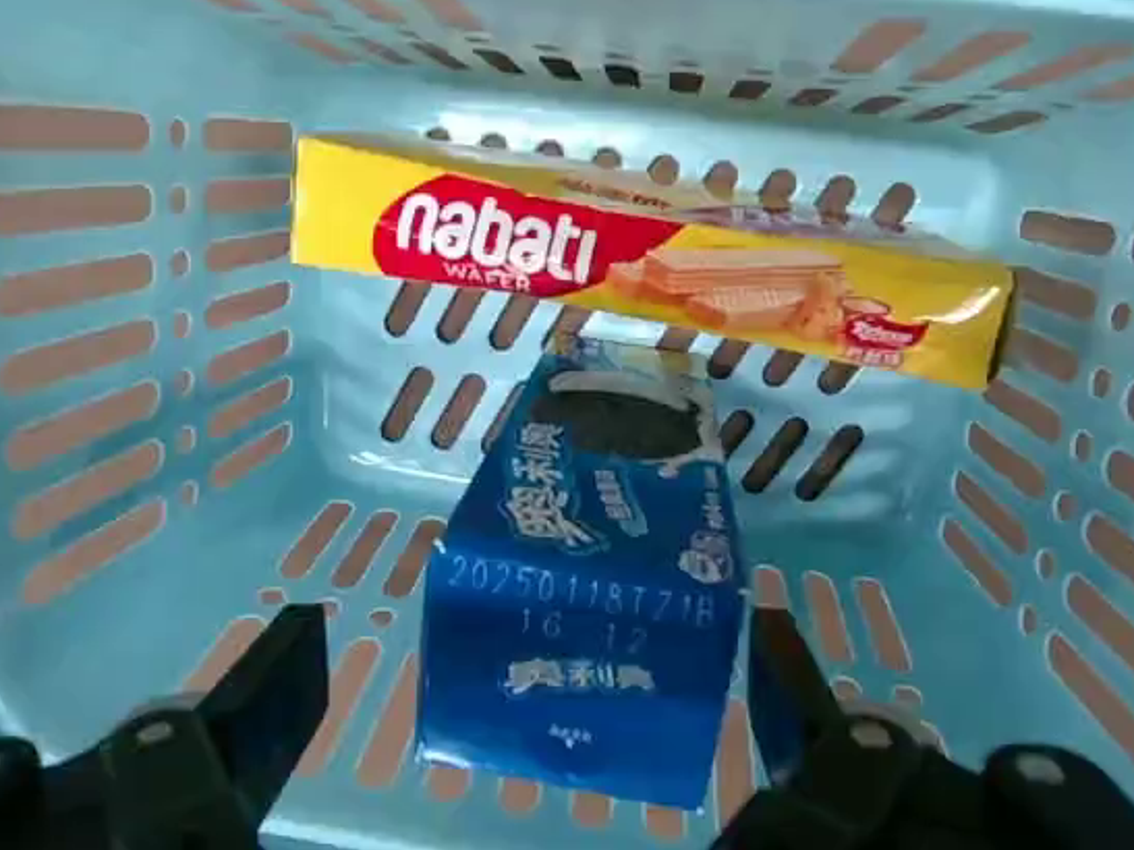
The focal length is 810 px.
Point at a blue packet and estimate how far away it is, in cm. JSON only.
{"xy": [589, 585], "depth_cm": 15.4}
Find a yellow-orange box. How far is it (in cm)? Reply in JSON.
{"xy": [645, 260], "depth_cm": 21.3}
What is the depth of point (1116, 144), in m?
0.22
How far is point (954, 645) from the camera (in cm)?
27.1
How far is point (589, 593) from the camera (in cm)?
15.4
